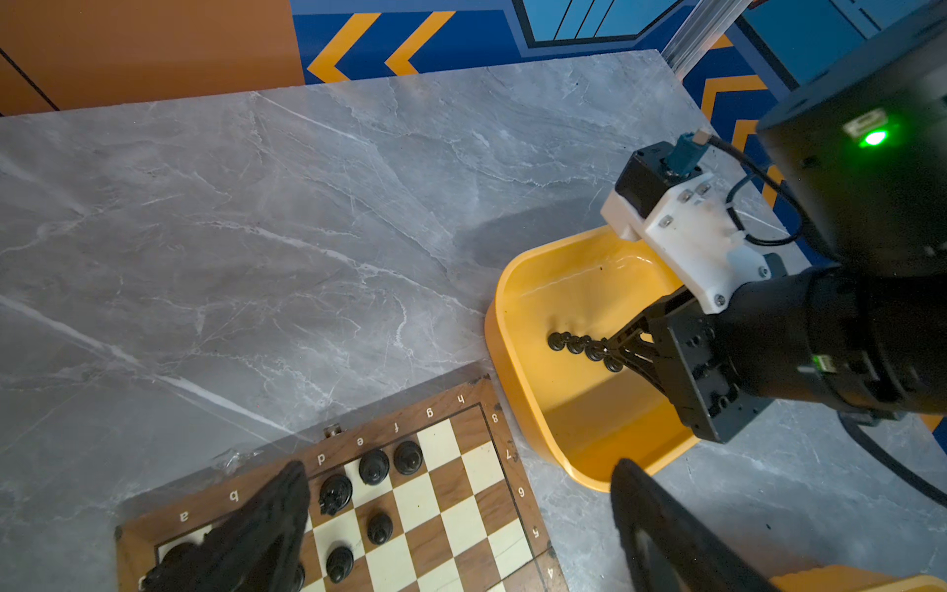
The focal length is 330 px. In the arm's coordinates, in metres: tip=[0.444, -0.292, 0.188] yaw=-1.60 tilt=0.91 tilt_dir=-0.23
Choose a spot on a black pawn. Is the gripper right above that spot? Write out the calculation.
Black pawn: at (409, 457)
Where the gripper would land: (404, 462)
Gap right in the picture: about 0.003 m
Gap up in the picture: about 0.002 m
Picture right, in the arm's axes = (cos(yaw), sin(yaw)) = (cos(-1.60), sin(-1.60)) = (-0.029, -1.000)
Picture up, in the arm's axes = (-sin(yaw), cos(yaw)) = (1.000, -0.029)
Move = gap right * picture right + gap up * picture up = 0.003 * (-0.029, -1.000) + 0.002 * (1.000, -0.029) = (0.002, -0.003) m
Goal = tip + move = (0.444, -0.292) + (0.002, -0.003) = (0.446, -0.295) m
Length of the move = sqrt(0.002^2 + (-0.003)^2) = 0.004 m
Lined up (within 0.02 m)? 0.004 < 0.02, so yes
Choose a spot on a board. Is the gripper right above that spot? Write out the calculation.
Board: at (468, 539)
Where the gripper would land: (404, 462)
Gap right in the picture: about 0.047 m
Gap up in the picture: about -0.046 m
Picture right, in the arm's axes = (cos(yaw), sin(yaw)) = (cos(-1.60), sin(-1.60)) = (-0.029, -1.000)
Picture up, in the arm's axes = (-sin(yaw), cos(yaw)) = (1.000, -0.029)
Move = gap right * picture right + gap up * picture up = 0.047 * (-0.029, -1.000) + (-0.046) * (1.000, -0.029) = (-0.047, -0.046) m
Goal = tip + move = (0.444, -0.292) + (-0.047, -0.046) = (0.397, -0.338) m
Length of the move = sqrt((-0.047)^2 + (-0.046)^2) = 0.066 m
Lined up (within 0.02 m)? 0.066 >= 0.02, so no
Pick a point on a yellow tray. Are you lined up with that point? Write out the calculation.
Yellow tray: at (593, 416)
Where the gripper would land: (404, 462)
Gap right in the picture: about 0.164 m
Gap up in the picture: about 0.031 m
Picture right, in the arm's axes = (cos(yaw), sin(yaw)) = (cos(-1.60), sin(-1.60)) = (-0.029, -1.000)
Picture up, in the arm's axes = (-sin(yaw), cos(yaw)) = (1.000, -0.029)
Move = gap right * picture right + gap up * picture up = 0.164 * (-0.029, -1.000) + 0.031 * (1.000, -0.029) = (0.026, -0.165) m
Goal = tip + move = (0.444, -0.292) + (0.026, -0.165) = (0.470, -0.457) m
Length of the move = sqrt(0.026^2 + (-0.165)^2) = 0.167 m
Lined up (within 0.02 m)? 0.167 >= 0.02, so no
